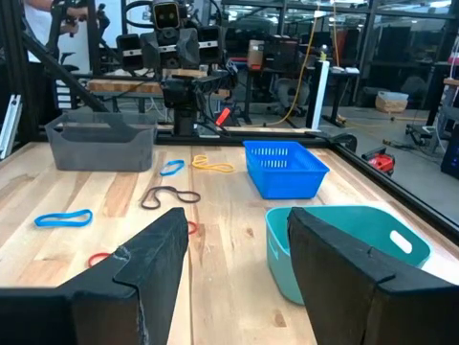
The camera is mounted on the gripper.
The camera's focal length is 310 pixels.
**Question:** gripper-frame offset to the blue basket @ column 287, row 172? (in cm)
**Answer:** Right: 10.4 centimeters / down: 11.6 centimeters / forward: 35.2 centimeters.

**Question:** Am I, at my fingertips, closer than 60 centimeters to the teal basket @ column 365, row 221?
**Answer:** Yes.

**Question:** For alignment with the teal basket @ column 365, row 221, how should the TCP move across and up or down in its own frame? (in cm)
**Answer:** Right: 17.5 centimeters / down: 13.4 centimeters.

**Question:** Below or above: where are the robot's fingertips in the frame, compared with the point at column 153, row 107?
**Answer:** Below.

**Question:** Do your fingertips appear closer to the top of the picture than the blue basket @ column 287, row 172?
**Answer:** No.

